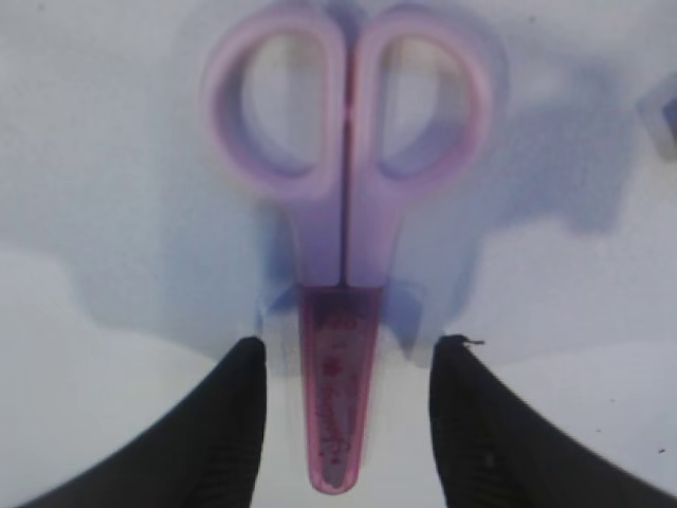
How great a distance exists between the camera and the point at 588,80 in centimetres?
9.9

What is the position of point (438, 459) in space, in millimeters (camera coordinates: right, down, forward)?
(21, 47, 111)

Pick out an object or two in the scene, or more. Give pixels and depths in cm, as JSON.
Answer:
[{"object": "pink scissors", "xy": [344, 234], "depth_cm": 11.0}]

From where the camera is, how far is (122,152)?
0.103 meters

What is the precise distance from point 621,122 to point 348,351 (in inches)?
2.95

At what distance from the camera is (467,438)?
9.0cm

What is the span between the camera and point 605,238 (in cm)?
11.5

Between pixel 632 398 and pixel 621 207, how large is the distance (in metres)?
0.059

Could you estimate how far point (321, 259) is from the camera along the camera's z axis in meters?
0.112

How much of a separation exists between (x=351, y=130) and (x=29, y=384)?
10.2 centimetres

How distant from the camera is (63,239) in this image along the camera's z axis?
11.1 centimetres

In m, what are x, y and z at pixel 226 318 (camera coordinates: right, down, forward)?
(-0.026, 0.019, 0.122)

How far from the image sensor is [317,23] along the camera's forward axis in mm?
92

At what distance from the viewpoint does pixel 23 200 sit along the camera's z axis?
0.107m

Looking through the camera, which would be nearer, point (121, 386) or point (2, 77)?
point (2, 77)

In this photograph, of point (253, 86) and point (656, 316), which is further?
point (656, 316)

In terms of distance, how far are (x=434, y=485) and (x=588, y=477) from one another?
0.096 metres
